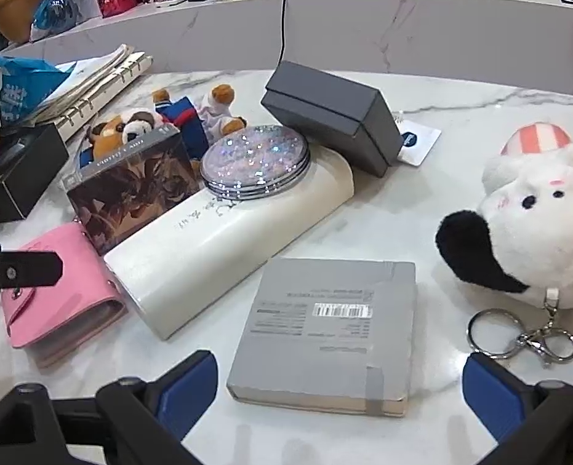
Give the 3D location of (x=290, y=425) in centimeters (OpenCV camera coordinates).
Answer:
(0.0, 8.7, 19.6)

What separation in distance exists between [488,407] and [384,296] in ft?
0.402

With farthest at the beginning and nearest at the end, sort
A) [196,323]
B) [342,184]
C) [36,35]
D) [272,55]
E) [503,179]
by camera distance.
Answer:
1. [36,35]
2. [272,55]
3. [342,184]
4. [196,323]
5. [503,179]

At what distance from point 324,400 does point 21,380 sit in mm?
185

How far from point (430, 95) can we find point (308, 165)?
7.14 inches

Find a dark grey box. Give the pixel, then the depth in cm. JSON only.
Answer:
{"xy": [338, 114], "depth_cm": 26.3}

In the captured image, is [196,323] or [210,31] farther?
[210,31]

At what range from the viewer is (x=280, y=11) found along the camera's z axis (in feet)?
4.242

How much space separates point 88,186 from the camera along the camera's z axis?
283mm

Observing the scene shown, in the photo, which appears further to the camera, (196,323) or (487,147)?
(487,147)

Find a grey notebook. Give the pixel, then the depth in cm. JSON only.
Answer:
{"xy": [332, 326], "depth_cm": 21.8}

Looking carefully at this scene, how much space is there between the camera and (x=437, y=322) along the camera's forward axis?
0.724 ft

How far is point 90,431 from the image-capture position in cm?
8.3

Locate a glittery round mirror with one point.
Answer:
[255, 163]

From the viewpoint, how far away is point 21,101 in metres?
0.438

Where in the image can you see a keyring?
(553, 228)

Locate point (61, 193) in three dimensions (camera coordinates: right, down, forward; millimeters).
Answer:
(-210, -37, 393)

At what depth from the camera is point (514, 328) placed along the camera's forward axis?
0.206 metres

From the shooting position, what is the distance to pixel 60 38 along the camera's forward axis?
1.705 m

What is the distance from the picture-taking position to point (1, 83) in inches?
15.48

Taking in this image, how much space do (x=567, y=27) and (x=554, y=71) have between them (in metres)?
0.141

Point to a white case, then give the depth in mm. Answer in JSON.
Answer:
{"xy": [233, 240], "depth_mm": 257}
